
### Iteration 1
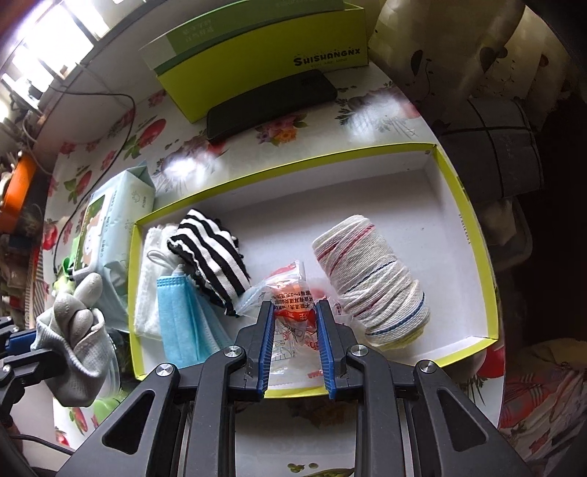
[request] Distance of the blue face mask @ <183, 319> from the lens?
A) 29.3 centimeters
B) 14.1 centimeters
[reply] B
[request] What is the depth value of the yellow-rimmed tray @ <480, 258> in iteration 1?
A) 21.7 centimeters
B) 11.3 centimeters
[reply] B
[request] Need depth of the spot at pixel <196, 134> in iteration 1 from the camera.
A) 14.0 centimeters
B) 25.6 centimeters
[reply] B

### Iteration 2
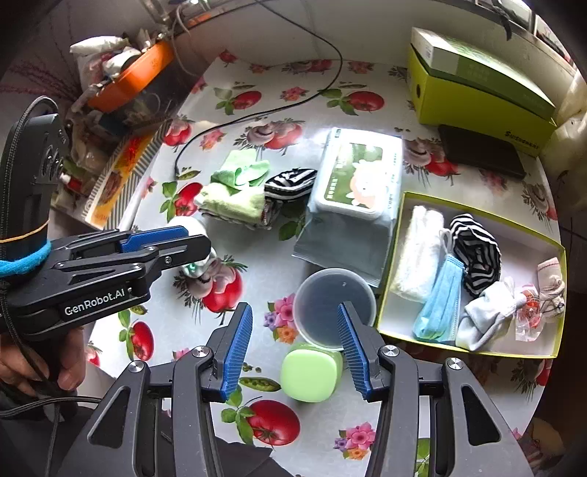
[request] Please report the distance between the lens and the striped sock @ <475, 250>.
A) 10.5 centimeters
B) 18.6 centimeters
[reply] B
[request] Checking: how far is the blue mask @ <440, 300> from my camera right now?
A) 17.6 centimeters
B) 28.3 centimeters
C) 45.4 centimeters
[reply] A
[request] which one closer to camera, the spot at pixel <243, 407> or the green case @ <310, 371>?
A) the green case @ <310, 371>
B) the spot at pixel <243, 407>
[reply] A
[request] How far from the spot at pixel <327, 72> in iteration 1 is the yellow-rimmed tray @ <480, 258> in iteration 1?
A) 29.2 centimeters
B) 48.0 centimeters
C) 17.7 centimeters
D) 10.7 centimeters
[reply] A
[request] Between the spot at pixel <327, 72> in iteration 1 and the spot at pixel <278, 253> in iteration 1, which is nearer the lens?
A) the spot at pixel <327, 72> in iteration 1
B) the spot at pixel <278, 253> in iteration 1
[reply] B
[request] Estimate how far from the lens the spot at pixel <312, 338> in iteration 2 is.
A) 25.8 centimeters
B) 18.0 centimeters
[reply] B
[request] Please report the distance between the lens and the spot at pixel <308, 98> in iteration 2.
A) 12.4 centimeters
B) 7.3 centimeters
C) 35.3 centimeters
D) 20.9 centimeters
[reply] C
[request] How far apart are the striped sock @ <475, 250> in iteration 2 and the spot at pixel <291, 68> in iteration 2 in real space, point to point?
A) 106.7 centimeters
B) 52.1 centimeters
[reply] B
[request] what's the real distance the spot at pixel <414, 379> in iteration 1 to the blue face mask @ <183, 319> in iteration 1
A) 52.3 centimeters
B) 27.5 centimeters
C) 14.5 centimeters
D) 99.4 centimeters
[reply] C
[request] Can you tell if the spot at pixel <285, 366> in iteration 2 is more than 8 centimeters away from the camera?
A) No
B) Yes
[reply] B
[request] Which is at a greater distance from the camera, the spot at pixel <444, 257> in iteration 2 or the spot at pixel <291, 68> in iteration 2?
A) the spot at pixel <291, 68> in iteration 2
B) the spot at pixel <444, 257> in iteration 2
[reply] A
